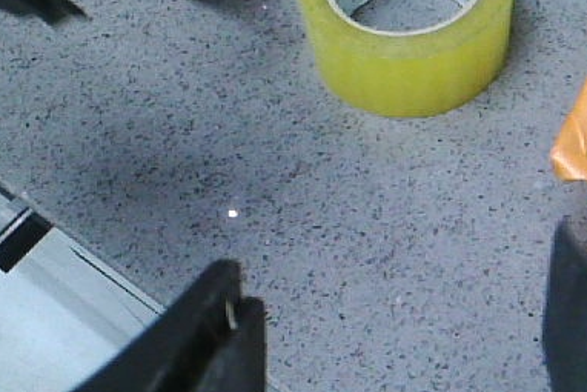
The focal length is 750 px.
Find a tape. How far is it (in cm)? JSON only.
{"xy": [407, 51], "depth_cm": 35.6}
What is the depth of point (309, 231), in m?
0.357
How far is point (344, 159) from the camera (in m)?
0.379
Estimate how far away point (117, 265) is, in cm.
35.4
